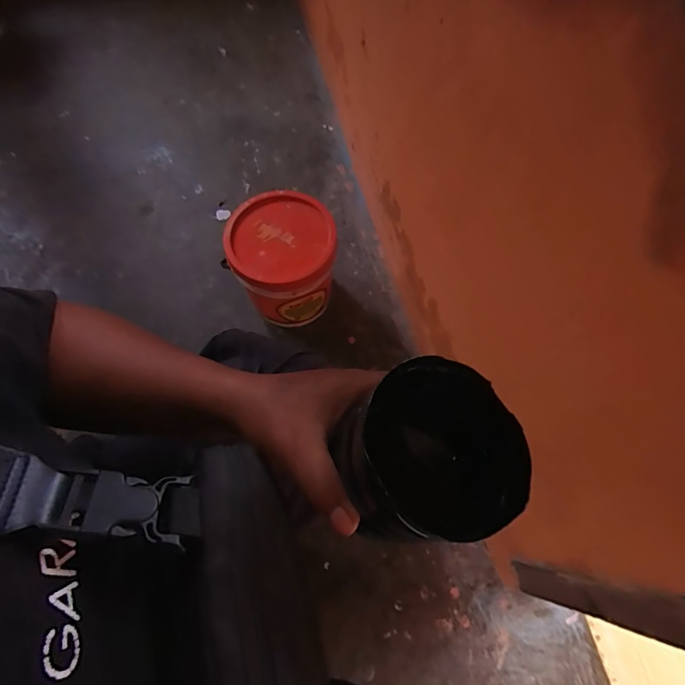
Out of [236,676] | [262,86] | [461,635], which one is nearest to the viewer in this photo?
[236,676]

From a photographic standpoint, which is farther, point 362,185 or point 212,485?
point 362,185

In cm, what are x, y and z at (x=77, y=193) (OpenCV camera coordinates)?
(-68.6, -38.6, 114.5)

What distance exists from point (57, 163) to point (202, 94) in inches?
17.07

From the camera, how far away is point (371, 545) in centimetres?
77.1

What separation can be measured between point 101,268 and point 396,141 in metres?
0.713

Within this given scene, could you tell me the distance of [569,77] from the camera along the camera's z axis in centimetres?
33.4

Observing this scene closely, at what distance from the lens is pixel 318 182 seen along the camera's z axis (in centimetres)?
106.3

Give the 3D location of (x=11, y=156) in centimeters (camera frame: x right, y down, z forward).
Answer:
(-88.0, -49.5, 117.5)

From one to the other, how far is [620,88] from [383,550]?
2.353 feet

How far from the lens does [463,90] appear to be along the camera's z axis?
49.8 cm

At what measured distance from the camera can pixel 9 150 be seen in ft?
3.851

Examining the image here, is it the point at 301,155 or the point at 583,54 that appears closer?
the point at 583,54

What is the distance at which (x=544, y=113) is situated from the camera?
366 millimetres

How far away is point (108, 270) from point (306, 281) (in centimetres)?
53.7

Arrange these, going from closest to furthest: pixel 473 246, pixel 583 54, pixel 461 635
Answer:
pixel 583 54, pixel 473 246, pixel 461 635

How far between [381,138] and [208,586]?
2.721 ft

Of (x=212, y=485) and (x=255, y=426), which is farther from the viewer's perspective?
(x=255, y=426)

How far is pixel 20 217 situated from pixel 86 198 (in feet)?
0.517

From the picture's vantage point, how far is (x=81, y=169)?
3.882 ft

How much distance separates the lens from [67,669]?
20.7cm

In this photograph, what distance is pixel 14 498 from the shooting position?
20.3 cm

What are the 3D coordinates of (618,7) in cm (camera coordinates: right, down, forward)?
(17.6, -21.3, 28.5)
